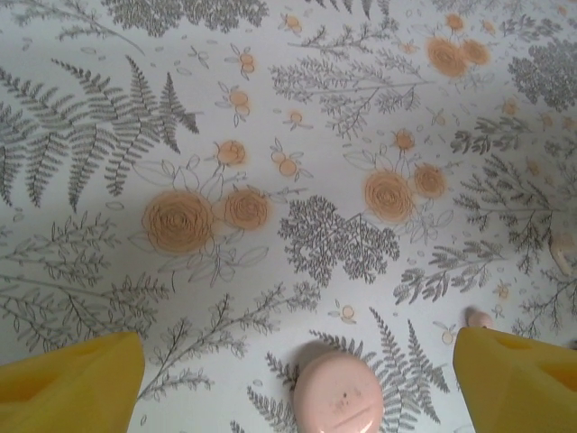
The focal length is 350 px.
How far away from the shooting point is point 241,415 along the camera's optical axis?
183mm

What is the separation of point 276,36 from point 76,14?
0.14m

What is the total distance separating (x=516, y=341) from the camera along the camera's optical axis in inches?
3.03

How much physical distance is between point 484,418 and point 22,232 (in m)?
0.21

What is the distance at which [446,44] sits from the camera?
1.114 feet

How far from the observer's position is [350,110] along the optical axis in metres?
0.28

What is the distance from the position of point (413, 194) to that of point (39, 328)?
246 mm

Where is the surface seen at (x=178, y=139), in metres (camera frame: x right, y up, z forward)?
(-0.073, 0.050, 0.224)

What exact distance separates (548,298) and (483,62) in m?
0.23

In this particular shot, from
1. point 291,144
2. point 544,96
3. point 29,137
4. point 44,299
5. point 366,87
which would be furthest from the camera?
point 544,96

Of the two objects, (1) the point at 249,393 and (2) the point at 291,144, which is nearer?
(1) the point at 249,393

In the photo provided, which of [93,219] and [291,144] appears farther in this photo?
[291,144]

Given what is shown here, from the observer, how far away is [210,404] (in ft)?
0.59

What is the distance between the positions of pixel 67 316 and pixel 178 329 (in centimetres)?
5.5

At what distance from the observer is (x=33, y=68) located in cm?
21.2

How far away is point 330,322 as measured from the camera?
0.21 metres

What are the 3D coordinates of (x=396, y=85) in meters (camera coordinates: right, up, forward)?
(0.090, 0.113, 0.299)

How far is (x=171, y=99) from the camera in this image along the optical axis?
23.3cm

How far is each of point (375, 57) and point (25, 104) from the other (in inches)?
10.24

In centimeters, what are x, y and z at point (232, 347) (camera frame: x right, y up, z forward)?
(-3.3, -7.2, 19.3)

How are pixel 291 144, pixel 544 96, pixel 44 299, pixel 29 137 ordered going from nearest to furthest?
pixel 44 299
pixel 29 137
pixel 291 144
pixel 544 96

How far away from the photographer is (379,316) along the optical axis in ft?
0.73

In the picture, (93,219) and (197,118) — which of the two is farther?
(197,118)
